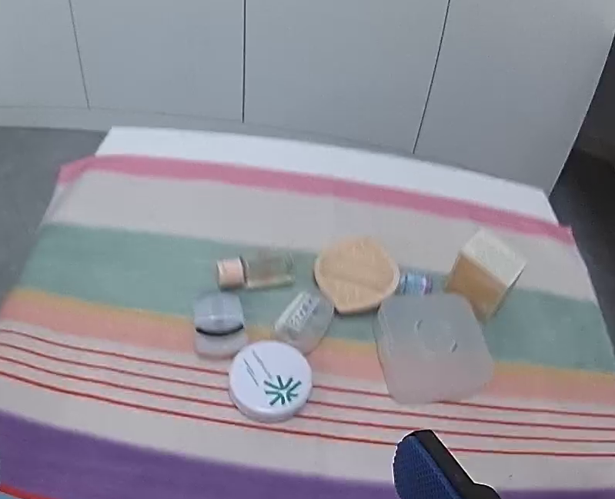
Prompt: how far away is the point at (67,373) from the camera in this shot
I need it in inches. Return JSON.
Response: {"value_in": 11.5}

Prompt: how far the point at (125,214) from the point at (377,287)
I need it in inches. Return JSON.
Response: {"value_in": 9.3}

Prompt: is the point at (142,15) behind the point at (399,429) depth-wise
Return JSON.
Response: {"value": true}

